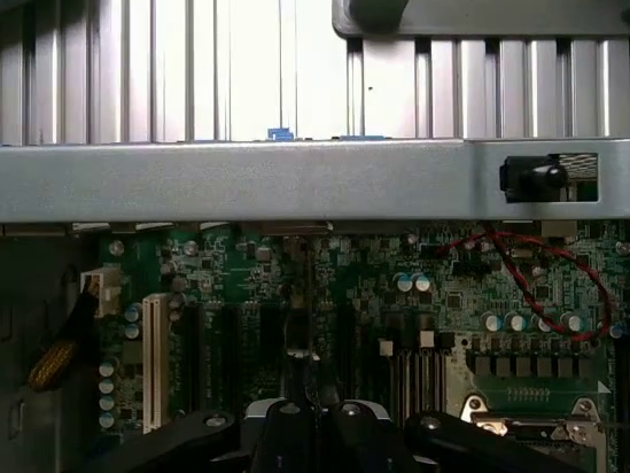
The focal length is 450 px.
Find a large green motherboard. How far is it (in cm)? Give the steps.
Pixel: (419, 328)
Endpoints: (102, 346), (628, 346)
Apparent size = 628 − 102 = 526 px
Physical size ≈ 27.9 cm
Distance from the camera = focal length × physical size / apparent size = 450 × 27.9 / 526 = 23.9 cm
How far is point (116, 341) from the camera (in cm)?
24.9
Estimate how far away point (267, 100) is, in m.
0.267
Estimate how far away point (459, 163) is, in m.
0.092
